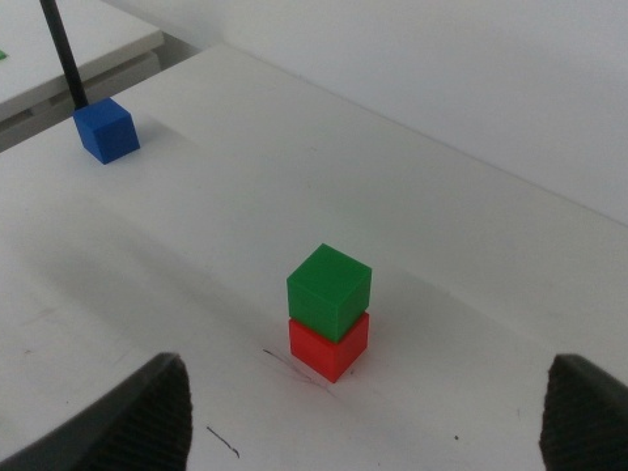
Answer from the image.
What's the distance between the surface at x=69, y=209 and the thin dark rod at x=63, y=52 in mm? 275
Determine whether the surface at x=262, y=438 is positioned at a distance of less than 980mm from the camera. yes
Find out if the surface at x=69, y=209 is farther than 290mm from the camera yes
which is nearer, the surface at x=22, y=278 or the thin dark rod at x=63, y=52 surface at x=22, y=278
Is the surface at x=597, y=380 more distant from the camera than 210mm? no
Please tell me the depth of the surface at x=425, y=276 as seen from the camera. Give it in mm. 601
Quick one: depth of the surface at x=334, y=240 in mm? 639
